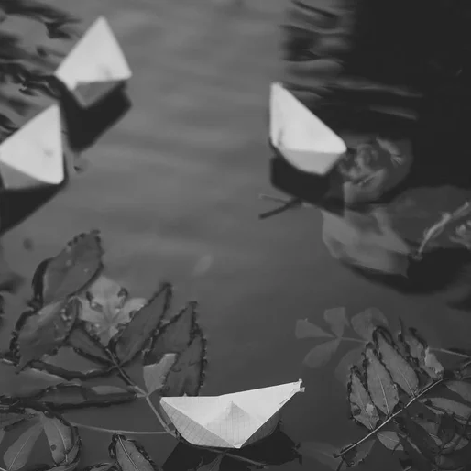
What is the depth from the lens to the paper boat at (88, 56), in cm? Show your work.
Opposite edges: (57, 79), (116, 37)
True span across the view ≈ 6.2 cm
Span in the image = √((116 - 57)² + (79 - 37)²) = 72 px
Focal length ≈ 2470 px
Distance = focal length × true span / span in the image = 2470 × 6.2 / 72 = 212.7 cm
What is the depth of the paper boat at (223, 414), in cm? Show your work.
Opposite edges: (162, 408), (304, 390)
True span across the view ≈ 10.8 cm
Span in the image = √((304 - 162)² + (408 - 390)²) = 143 px
Distance = focal length × true span / span in the image = 2470 × 10.8 / 143 = 186.5 cm
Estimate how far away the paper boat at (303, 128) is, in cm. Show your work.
Opposite edges: (270, 86), (345, 153)
True span across the view ≈ 8.4 cm
Span in the image = √((345 - 270)² + (153 - 86)²) = 101 px
Distance = focal length × true span / span in the image = 2470 × 8.4 / 101 = 205.4 cm
